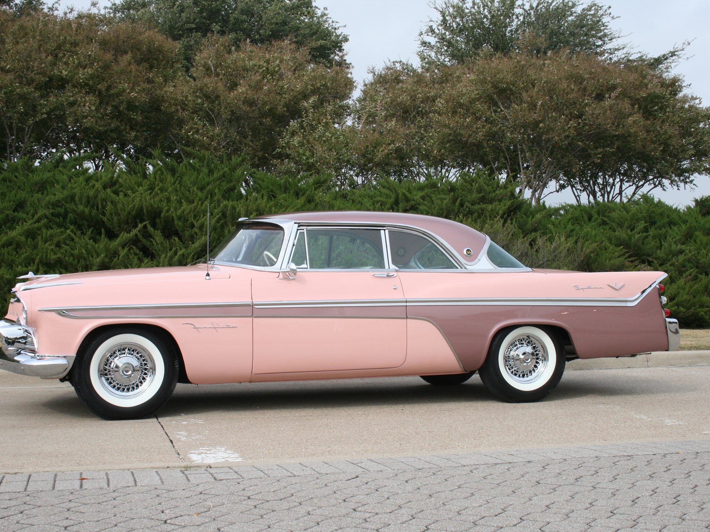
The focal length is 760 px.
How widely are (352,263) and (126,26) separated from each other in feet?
71.6

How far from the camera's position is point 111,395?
20.0 ft

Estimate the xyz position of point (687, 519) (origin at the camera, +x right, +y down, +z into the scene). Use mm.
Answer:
(1646, 1257, 3775)

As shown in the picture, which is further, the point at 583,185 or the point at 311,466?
the point at 583,185

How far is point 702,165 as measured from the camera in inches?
1230

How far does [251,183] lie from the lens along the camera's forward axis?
609 inches

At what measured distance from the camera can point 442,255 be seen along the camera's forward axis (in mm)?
7000

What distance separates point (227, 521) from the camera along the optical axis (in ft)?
12.2

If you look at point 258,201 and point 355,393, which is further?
point 258,201

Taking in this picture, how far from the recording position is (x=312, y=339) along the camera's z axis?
6.39 m

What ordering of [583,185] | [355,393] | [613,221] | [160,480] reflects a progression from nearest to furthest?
[160,480] < [355,393] < [613,221] < [583,185]

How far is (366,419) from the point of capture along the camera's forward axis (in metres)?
6.31

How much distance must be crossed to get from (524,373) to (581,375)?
6.74 feet

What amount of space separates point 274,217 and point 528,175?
22.6 m

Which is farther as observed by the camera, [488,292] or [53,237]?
[53,237]

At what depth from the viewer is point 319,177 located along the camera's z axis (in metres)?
15.4

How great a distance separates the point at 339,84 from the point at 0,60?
36.8 ft

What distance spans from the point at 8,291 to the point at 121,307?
228 inches

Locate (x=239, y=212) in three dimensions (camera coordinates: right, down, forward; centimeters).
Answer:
(-194, -91, 1285)

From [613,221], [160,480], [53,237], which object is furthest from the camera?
[613,221]

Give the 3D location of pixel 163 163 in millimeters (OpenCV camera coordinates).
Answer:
(-3714, -1988, 14797)

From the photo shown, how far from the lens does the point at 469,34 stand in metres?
37.6

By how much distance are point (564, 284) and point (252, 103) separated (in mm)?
20837
